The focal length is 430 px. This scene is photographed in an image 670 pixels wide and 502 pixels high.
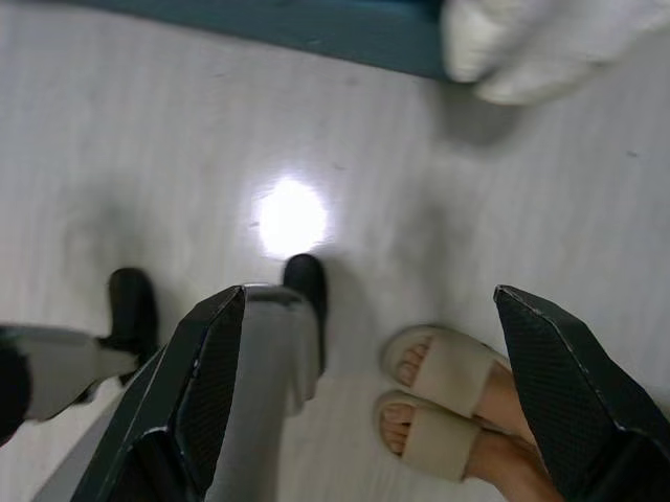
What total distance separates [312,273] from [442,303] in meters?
0.193

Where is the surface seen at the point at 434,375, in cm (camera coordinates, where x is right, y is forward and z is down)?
(13.7, 59.0, 18.3)

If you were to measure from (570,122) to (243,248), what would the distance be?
495mm

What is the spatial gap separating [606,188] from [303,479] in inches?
24.45

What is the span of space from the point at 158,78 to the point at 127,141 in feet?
0.327

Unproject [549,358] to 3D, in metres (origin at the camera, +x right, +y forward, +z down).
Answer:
(0.043, 0.085, 0.023)

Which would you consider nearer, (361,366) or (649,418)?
(649,418)

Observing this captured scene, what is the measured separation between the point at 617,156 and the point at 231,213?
556 millimetres

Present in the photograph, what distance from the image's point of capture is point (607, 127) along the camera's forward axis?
60.1 centimetres

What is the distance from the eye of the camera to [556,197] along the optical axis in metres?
0.613

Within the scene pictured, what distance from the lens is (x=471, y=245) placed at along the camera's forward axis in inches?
24.07

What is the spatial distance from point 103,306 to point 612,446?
0.686 m

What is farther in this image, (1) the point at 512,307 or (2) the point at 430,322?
(2) the point at 430,322

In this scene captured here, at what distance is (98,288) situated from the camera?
62.7 cm

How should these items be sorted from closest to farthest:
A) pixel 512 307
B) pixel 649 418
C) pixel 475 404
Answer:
pixel 649 418 < pixel 512 307 < pixel 475 404

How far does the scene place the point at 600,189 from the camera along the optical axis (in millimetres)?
610

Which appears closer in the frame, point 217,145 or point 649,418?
point 649,418

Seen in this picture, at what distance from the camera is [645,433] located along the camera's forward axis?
0.213 feet

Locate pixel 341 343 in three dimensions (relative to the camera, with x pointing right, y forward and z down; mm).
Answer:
(8, 623, 145)

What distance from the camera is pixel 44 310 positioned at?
0.631 m

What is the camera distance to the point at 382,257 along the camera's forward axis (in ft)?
2.025

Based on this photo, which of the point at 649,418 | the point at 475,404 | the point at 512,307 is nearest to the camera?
the point at 649,418

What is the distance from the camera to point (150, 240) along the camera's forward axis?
0.623m
